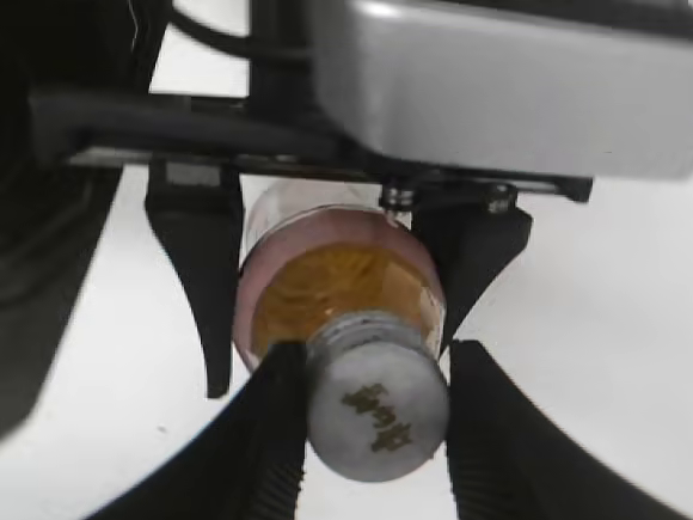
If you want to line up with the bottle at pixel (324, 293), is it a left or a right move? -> left
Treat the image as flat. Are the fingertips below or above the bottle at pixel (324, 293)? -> Below
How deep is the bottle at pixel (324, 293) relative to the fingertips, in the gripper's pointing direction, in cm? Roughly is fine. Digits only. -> 3
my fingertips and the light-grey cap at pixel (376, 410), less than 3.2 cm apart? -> Yes
